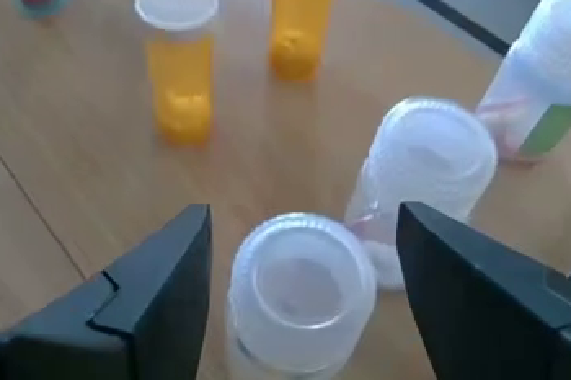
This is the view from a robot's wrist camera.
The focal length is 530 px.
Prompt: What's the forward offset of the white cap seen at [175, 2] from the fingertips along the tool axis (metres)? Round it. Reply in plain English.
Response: Around 0.07 m forward.

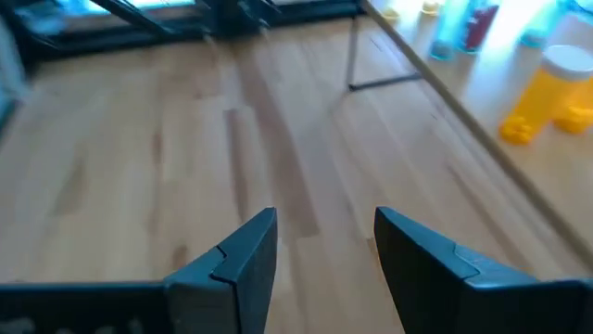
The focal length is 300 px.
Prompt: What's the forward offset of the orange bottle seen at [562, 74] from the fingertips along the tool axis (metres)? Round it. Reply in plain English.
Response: Around 0.08 m forward.

